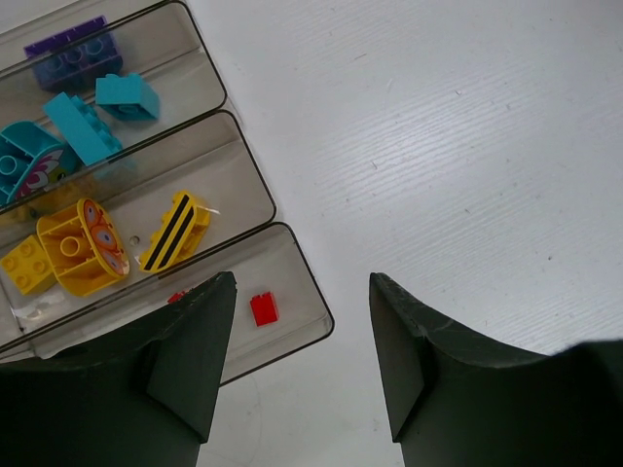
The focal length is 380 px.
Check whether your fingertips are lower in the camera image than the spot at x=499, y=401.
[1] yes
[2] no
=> [2] no
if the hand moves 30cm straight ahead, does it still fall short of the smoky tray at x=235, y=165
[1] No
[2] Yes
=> [1] No
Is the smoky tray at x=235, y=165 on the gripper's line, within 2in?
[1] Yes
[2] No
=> [2] No
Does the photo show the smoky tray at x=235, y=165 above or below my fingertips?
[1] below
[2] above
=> [2] above
